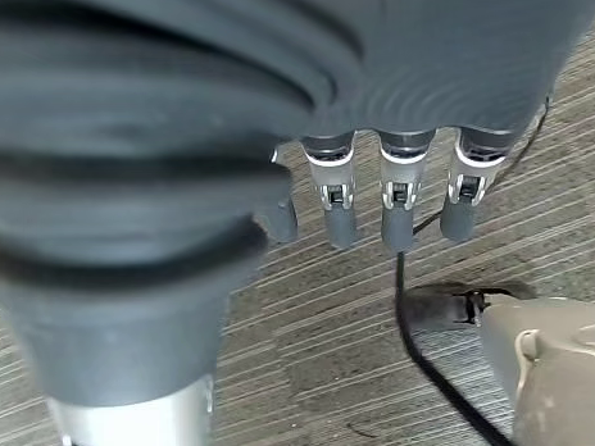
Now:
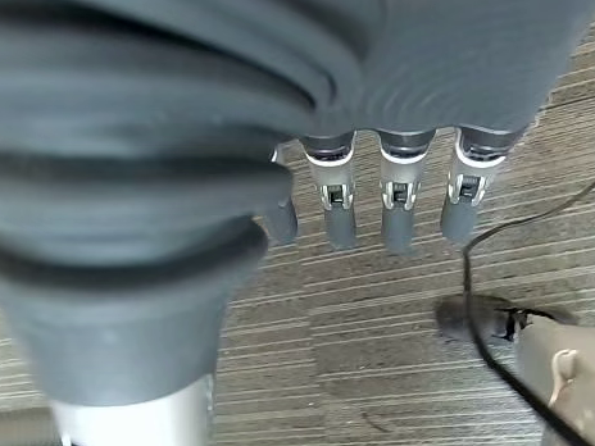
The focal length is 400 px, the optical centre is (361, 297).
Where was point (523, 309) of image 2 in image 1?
[479, 290]
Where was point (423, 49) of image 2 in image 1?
on the gripper
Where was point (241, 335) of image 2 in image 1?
hidden
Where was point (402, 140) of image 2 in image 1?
on the gripper
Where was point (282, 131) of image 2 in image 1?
on the gripper
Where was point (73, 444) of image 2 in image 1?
on the gripper
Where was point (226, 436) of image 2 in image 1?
out of view
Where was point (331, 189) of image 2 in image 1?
on the gripper
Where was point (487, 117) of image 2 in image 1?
on the gripper
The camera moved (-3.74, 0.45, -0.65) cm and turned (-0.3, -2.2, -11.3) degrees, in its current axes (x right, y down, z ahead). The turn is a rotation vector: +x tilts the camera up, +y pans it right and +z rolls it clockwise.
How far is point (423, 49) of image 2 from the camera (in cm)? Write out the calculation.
Same point in image 1: it moves with the camera, so can't triangulate
Depth by eye ≈ 6.5 cm
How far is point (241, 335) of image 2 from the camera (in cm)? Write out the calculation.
Same point in image 1: hidden, so can't triangulate
Depth by eye ≈ 66.7 cm
